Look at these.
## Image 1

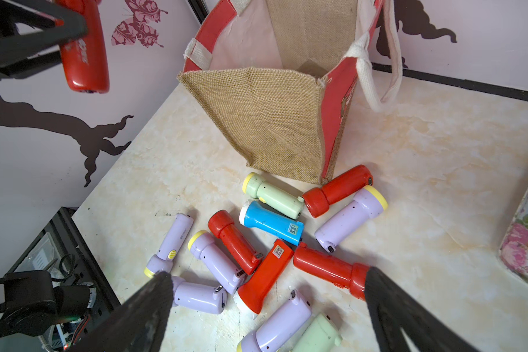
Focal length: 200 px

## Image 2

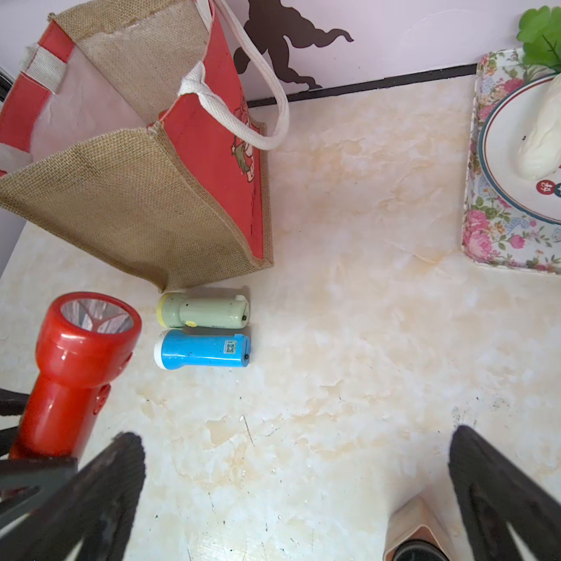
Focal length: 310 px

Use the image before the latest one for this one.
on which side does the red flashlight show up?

right

